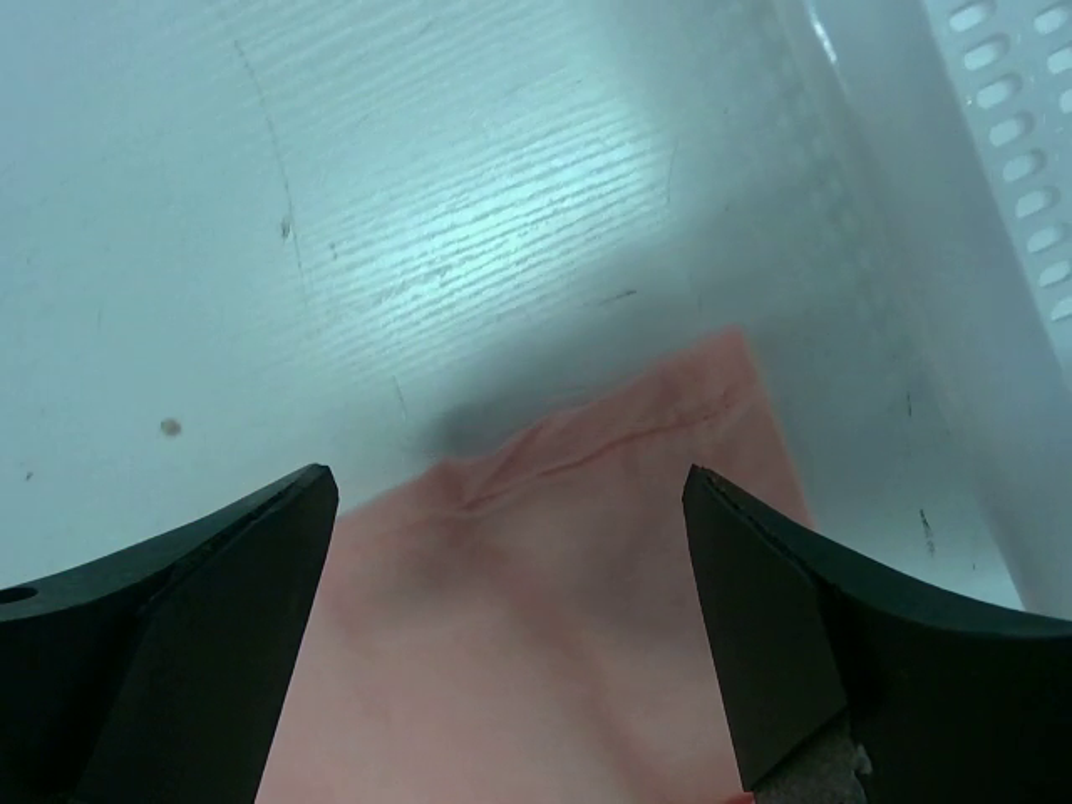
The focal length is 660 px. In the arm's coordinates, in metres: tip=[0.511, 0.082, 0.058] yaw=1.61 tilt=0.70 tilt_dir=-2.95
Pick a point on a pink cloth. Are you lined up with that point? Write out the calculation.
Pink cloth: at (505, 652)
Where the gripper would land, going straight down: (533, 440)
Gap right in the image ≈ -0.009 m
Gap up in the image ≈ -0.070 m
Image right, in the arm's axes = (cos(yaw), sin(yaw)) = (cos(1.61), sin(1.61)) = (-0.039, 0.999)
Image up, in the arm's axes = (-sin(yaw), cos(yaw)) = (-0.999, -0.039)
Move = gap right · image right + gap up · image up = -0.009 · (-0.039, 0.999) + (-0.070) · (-0.999, -0.039) = (0.070, -0.006) m
Target = tip + move = (0.511, 0.082) + (0.070, -0.006) = (0.581, 0.076) m
Distance to move = √(0.070² + (-0.006)²) = 0.070 m
Lined up (within 0.02 m)? 0.070 ≥ 0.02, so no
